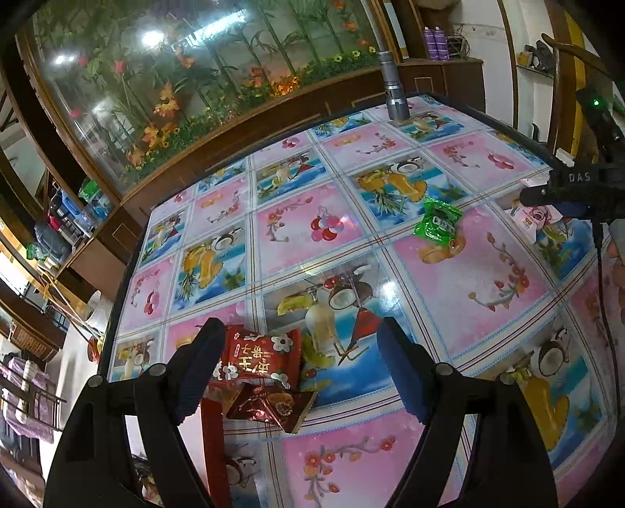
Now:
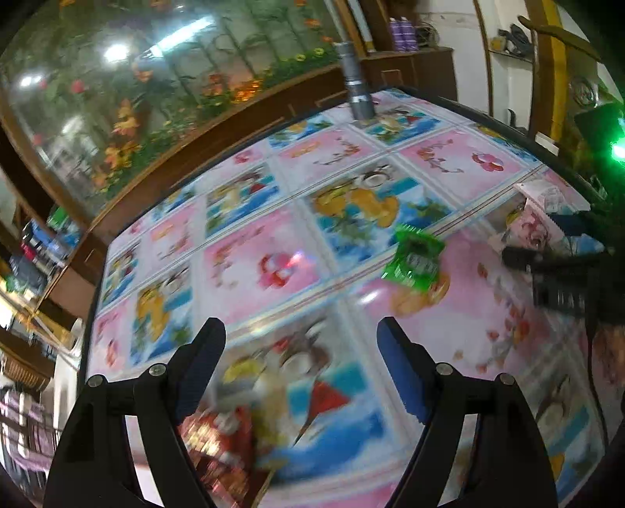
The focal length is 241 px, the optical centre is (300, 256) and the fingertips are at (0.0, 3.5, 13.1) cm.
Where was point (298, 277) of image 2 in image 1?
[344, 233]
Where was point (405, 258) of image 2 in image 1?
[431, 219]
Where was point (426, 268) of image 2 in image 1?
[447, 228]
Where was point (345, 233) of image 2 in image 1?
[384, 204]
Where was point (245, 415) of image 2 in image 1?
[297, 337]
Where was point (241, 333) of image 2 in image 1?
[295, 275]
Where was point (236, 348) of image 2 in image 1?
[290, 286]
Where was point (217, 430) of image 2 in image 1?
[269, 353]
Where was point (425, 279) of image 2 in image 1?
[446, 236]
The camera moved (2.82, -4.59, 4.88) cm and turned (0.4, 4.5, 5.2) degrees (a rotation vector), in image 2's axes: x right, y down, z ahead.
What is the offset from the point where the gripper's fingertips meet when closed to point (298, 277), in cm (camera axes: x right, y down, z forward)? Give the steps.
Same point in image 1: (344, 233)
Lens distortion: small
Without the rotation = (344, 233) rotated by (-0.4, -4.5, -5.2) degrees = (323, 232)
Shift in y = 232 - 277 = -45 px
Pixels from centre = 232 - 256 = -24 px
Depth = (focal length * move down - pixels from centre * move ahead) / shift = (241 * (-4.59) - (-24) * 4.88) / (-45) = (-1106.19 - (-117.12)) / (-45) = -989.07 / (-45) = 22.0 cm
Right of the camera = (x - centre x) * depth / focal length = (298 - 300) * 22.0 / 241 = -0.2 cm
Down from the camera = (y - centre y) * depth / focal length = (277 - 256) * 22.0 / 241 = 1.9 cm
From the fingertips = (right, down, depth) - fingertips = (-0.2, 1.9, 22.0) - (0.0, 3.5, 13.1) = (-0.2, -1.6, 8.9) cm
Is that point where the fingertips would close? no
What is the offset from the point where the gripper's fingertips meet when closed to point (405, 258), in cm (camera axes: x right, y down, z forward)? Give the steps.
Same point in image 1: (431, 219)
Lens distortion: too large to triangulate
Depth by eye ~ 16.6 cm
Right of the camera ~ 7.7 cm
Down from the camera ~ 0.2 cm
From the fingertips = (right, down, depth) - fingertips = (7.7, 0.2, 16.6) - (0.0, 3.5, 13.1) = (7.7, -3.3, 3.5) cm
Is that point where the fingertips would close? no
